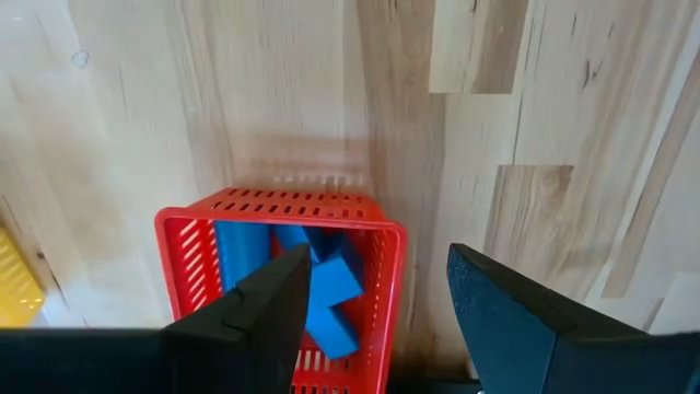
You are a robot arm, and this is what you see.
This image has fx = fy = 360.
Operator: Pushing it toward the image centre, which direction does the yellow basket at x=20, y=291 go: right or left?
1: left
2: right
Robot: 2
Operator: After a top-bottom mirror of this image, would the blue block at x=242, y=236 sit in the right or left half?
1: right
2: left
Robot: 2
